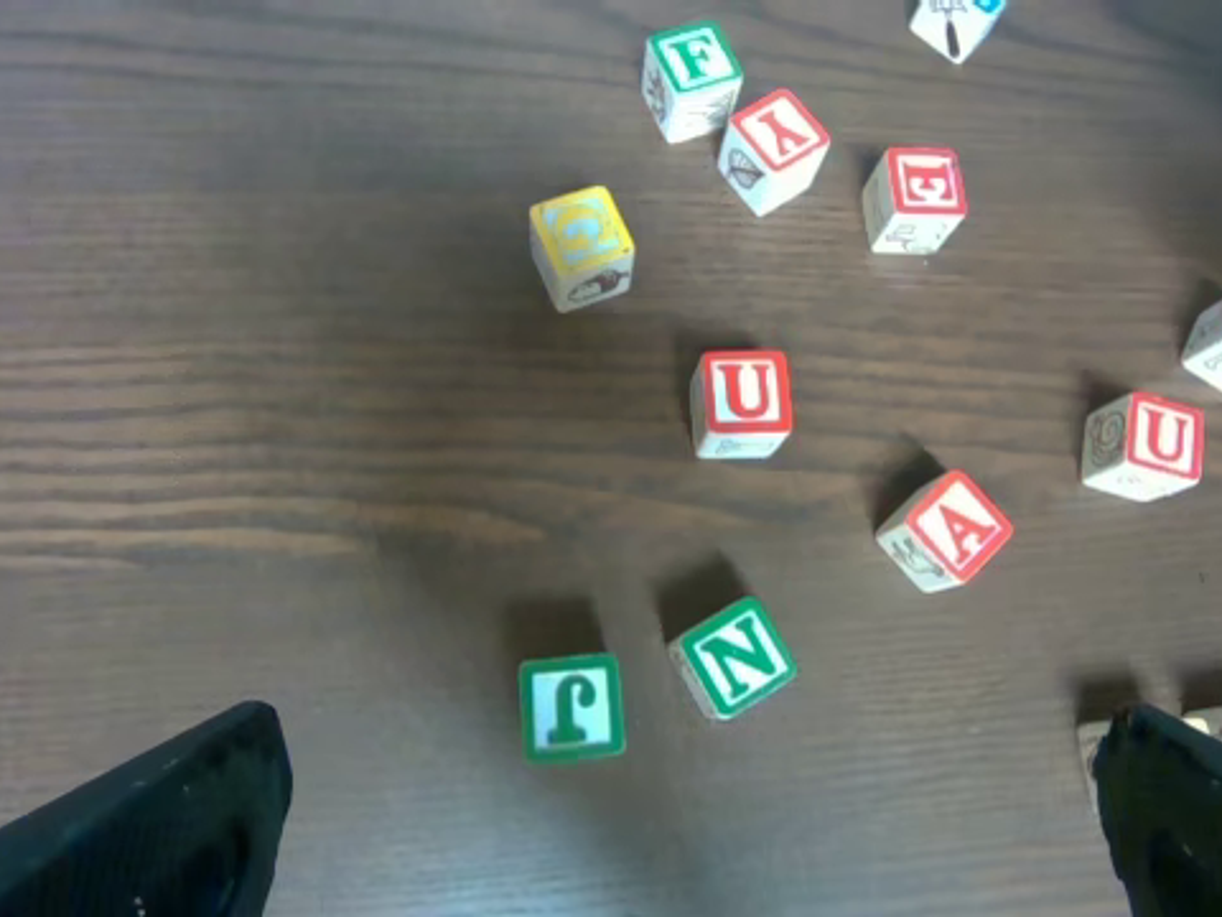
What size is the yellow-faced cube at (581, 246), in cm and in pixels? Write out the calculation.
Actual span ~ 3.9 cm
Endpoints: (565, 195), (599, 299)
Span in the image = sqrt((599 - 565)**2 + (299 - 195)**2) = 109 px
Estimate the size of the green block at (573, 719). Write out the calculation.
Actual span ~ 3.0 cm
Endpoints: (568, 658), (577, 760)
Span in the image = sqrt((577 - 568)**2 + (760 - 658)**2) = 102 px
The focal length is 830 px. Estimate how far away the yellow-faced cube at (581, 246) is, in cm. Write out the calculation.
Depth = focal length * actual span / span in the image = 830 * 3.9 / 109 = 29.7 cm
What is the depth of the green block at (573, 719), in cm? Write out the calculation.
Depth = focal length * actual span / span in the image = 830 * 3.0 / 102 = 24.4 cm
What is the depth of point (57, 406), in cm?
28.5
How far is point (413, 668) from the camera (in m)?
0.277
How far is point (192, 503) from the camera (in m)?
0.282
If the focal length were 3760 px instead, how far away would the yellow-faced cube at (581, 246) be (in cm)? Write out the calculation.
Depth = focal length * actual span / span in the image = 3760 * 3.9 / 109 = 134.5 cm
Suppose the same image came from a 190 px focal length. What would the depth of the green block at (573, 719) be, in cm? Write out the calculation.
Depth = focal length * actual span / span in the image = 190 * 3.0 / 102 = 5.6 cm
